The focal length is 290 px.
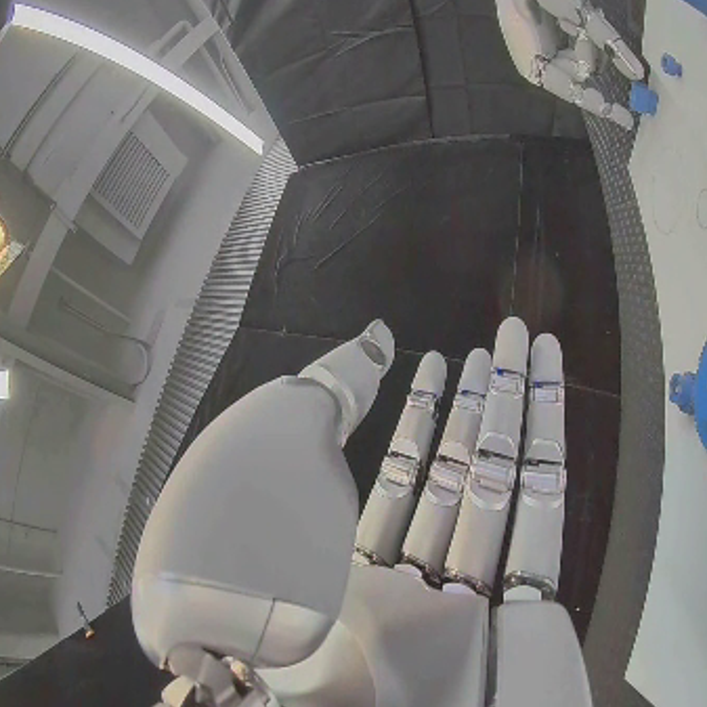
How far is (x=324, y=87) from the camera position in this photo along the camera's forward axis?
95.6 centimetres

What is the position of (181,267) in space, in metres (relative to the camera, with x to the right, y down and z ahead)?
(-1.148, -0.496, 1.706)

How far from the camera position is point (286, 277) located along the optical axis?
102.1 cm

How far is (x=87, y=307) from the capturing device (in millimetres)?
1441

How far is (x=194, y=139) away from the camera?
175.8 centimetres

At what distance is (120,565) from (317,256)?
1877 millimetres

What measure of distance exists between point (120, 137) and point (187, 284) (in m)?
1.049

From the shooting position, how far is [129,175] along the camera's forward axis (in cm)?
151.3

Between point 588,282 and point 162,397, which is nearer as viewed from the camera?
point 588,282

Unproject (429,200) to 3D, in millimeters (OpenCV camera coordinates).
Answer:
(244, -401, 876)

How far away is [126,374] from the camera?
1568 mm

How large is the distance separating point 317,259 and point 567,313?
774 millimetres

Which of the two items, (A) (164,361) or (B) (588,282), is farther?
(A) (164,361)

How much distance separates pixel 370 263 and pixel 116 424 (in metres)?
1.820

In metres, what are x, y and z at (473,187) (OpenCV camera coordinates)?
(0.381, -0.431, 0.831)

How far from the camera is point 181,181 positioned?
5.702 feet

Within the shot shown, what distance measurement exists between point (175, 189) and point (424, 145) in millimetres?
1732

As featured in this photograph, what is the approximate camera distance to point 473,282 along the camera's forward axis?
726mm

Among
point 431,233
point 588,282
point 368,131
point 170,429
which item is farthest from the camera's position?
point 170,429

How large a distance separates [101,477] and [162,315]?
971mm

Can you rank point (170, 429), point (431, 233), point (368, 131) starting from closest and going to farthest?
point (431, 233)
point (368, 131)
point (170, 429)

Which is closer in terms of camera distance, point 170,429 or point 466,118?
point 466,118

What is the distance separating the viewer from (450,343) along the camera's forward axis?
2.284 ft
